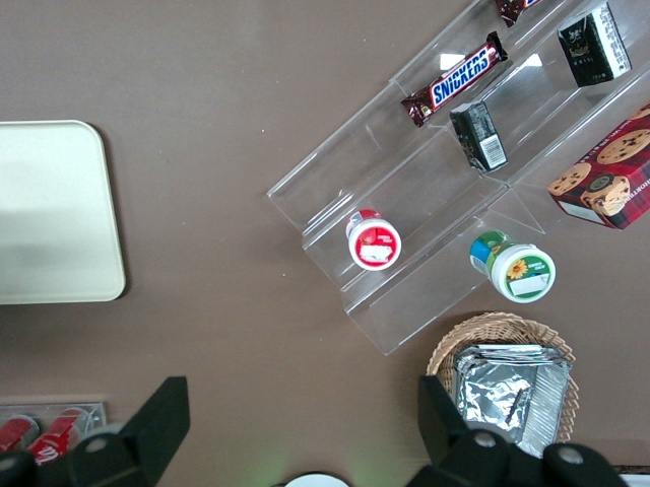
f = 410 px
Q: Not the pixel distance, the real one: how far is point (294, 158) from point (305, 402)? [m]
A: Approximately 0.39 m.
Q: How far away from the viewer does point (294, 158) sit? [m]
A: Approximately 0.56 m.
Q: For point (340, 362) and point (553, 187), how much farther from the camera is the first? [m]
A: Approximately 0.21 m.
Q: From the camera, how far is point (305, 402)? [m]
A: Approximately 0.66 m.
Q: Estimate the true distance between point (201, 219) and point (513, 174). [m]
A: Approximately 0.44 m.
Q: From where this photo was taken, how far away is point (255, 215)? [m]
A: Approximately 0.58 m.
